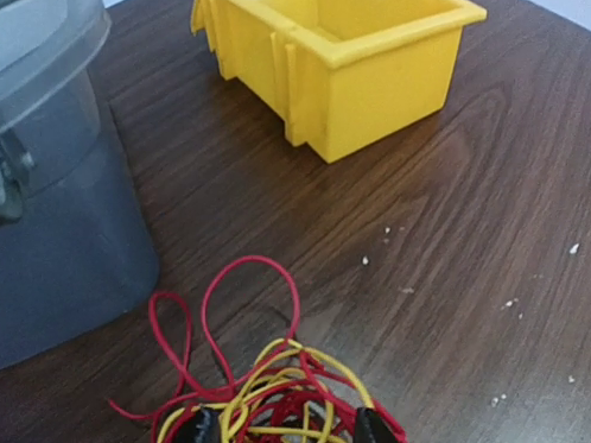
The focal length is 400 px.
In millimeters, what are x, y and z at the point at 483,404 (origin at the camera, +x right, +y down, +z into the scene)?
(81, 78, 146)

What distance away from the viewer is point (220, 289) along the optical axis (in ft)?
0.602

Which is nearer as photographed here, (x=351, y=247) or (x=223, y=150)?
(x=351, y=247)

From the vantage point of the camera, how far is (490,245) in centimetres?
19.3

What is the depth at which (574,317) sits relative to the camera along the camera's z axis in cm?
16.6

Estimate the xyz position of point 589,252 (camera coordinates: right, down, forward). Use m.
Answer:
(0.169, 0.018, 0.187)

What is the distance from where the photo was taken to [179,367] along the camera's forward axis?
159 mm

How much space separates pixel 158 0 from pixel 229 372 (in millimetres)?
422

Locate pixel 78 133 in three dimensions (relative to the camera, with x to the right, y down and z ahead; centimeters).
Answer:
(-5.9, -2.4, 9.7)

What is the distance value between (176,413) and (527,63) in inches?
14.76

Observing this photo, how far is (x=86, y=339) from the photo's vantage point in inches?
6.61

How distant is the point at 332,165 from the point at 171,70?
6.55 inches

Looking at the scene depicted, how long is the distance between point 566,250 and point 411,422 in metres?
0.131

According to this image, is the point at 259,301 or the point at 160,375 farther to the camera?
the point at 259,301

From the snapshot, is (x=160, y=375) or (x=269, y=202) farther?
(x=269, y=202)

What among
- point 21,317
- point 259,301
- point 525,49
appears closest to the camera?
point 21,317

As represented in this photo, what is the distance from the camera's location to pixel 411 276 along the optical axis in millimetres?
185

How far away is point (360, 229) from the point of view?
20.2 centimetres

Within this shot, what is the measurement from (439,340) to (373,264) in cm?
4.8

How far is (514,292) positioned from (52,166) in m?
0.199

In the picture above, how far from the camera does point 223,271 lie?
18.9 centimetres

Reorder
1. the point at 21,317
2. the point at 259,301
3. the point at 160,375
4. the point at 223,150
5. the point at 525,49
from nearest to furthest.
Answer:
the point at 21,317
the point at 160,375
the point at 259,301
the point at 223,150
the point at 525,49

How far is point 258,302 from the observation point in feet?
0.590
